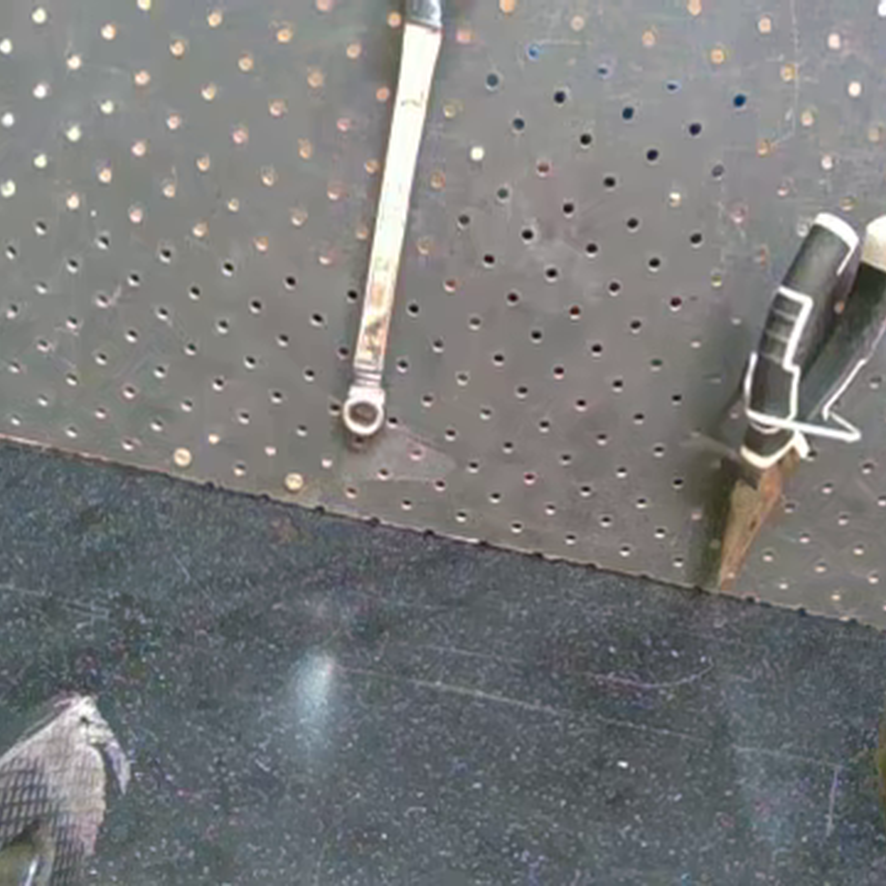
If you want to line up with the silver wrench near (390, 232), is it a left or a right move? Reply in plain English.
My answer: left.
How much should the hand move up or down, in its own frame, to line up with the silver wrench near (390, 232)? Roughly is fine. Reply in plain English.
Just 1cm up.
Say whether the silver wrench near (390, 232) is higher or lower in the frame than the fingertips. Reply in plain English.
In the frame, the silver wrench near (390, 232) appears higher than the fingertips.
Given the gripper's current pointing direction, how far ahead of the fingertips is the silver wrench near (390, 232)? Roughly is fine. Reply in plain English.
24cm along the approach axis.
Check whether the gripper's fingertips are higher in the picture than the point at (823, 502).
No.
